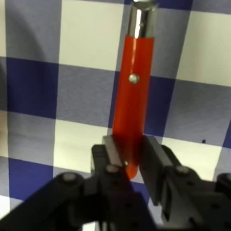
The surface at (225, 110) and the surface at (55, 129) sit about twelve centimetres from each other.
Relative to the camera, the red-handled metal spoon @ (134, 74) sits at a depth of fifteen centimetres.
The surface at (127, 69) lies at roughly fifteen centimetres from the camera.
The estimated depth of the surface at (2, 94) from the camera is twenty-three centimetres.
From the lens, the surface at (28, 145) is about twenty-four centimetres away.
In this image, the depth of the surface at (55, 129) is roughly twenty-three centimetres.
In this image, the depth of the surface at (225, 110) is roughly twenty-two centimetres.
The estimated depth of the surface at (227, 142) from the camera is twenty-two centimetres.
